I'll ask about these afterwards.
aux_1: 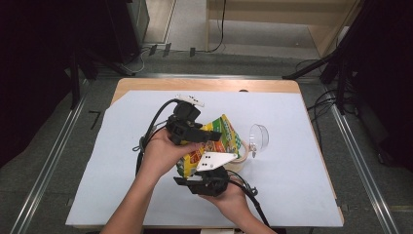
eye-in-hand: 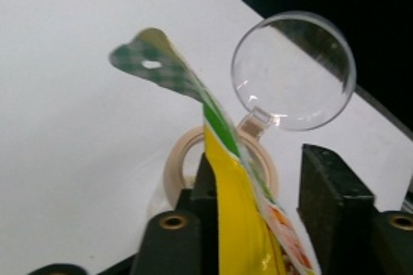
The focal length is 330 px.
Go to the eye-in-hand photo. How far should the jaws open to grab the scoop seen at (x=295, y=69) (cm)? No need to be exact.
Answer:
8
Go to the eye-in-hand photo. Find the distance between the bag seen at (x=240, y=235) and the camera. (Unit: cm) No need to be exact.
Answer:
8
